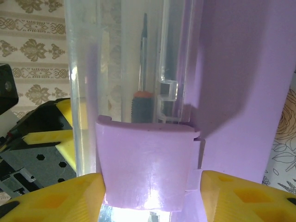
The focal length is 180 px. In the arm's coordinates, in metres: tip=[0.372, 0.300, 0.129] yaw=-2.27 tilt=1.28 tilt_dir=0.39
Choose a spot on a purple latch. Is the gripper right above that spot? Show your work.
Purple latch: pixel (145, 162)
Where the gripper would land: (151, 179)
Error right in the picture ~ 0.010 m, after correcting for the viewing angle (in raw pixels, the point is left of the landing spot)
Error up in the picture ~ 0.012 m
Picture right, in the arm's axes = (cos(yaw), sin(yaw)) = (cos(-2.27), sin(-2.27)) = (-0.644, -0.765)
Picture up, in the arm's axes = (-sin(yaw), cos(yaw)) = (0.765, -0.644)
Move = error right * picture right + error up * picture up = 0.010 * (-0.644, -0.765) + 0.012 * (0.765, -0.644) = (0.003, -0.015) m
Goal = tip + move = (0.372, 0.300) + (0.003, -0.015) = (0.375, 0.285) m
Distance to move = sqrt(0.003**2 + (-0.015)**2) = 0.015 m
Lined up (within 0.02 m)? 0.015 < 0.02, so yes
